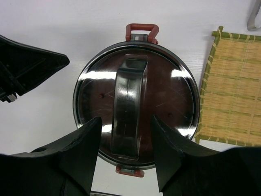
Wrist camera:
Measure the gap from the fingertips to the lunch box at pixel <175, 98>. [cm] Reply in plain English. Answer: Distance from the claw tips to the lunch box at pixel <175, 98> is estimated at 5.7 centimeters.
